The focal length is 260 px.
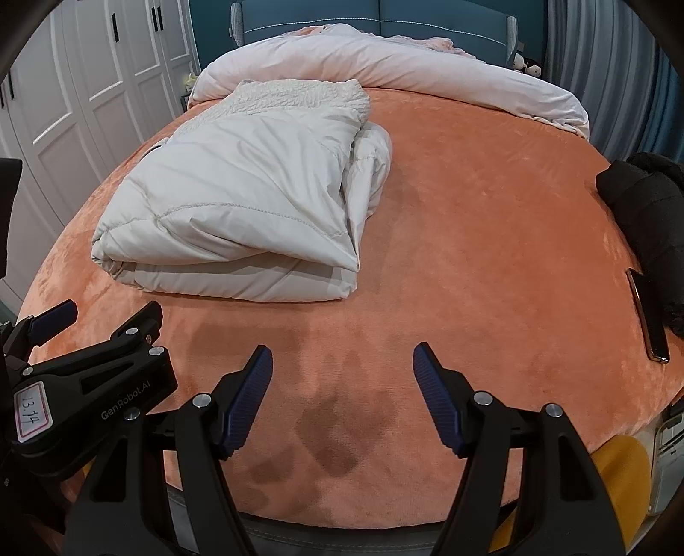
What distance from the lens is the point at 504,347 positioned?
0.181 m

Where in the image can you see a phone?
(647, 316)

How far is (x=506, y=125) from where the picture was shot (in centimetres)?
53.7

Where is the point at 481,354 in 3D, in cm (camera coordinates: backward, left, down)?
(-18.0, -10.9, 5.8)

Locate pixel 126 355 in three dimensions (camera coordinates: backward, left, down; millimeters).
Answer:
(-75, 86, 30)

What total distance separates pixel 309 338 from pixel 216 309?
9.0cm

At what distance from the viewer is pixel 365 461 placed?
13.9 cm

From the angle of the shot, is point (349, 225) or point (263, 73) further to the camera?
point (263, 73)

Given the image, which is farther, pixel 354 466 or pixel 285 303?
pixel 285 303

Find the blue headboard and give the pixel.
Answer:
(427, 10)

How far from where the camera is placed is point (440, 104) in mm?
597

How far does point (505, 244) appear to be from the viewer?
251 mm

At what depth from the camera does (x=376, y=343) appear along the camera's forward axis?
0.627 ft

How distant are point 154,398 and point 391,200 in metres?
0.293

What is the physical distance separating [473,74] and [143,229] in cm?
98.4

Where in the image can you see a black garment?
(650,213)

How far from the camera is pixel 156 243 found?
148 mm

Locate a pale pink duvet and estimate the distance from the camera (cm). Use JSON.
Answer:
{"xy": [384, 59], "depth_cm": 62.8}

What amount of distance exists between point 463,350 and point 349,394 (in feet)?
0.305

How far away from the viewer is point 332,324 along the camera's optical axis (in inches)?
7.94

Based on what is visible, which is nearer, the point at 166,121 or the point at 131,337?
the point at 131,337
